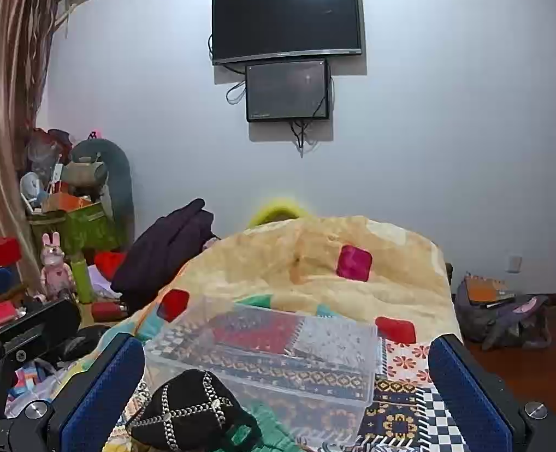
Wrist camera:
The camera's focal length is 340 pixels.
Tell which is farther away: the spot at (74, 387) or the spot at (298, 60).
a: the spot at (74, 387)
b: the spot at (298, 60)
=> b
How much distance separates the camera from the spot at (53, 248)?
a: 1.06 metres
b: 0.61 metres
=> a
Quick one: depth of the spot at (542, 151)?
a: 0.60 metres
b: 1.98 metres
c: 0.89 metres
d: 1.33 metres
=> d
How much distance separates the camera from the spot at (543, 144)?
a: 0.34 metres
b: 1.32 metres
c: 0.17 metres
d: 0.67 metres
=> b
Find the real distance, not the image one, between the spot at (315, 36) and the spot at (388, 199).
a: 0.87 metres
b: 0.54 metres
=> a
